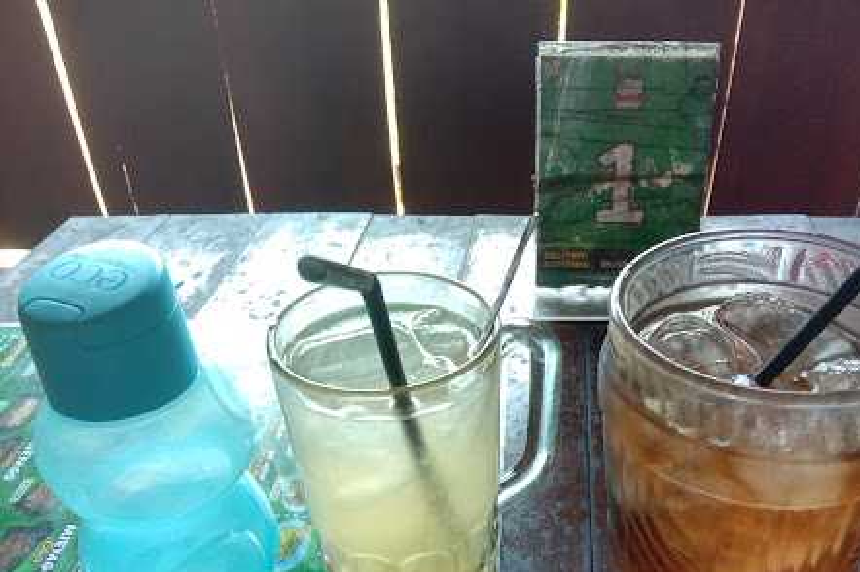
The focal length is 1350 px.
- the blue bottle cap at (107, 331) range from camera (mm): 457
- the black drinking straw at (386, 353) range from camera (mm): 469
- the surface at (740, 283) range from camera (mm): 526
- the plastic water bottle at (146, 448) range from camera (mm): 503
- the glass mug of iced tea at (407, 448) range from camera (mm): 478
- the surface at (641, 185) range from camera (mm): 722
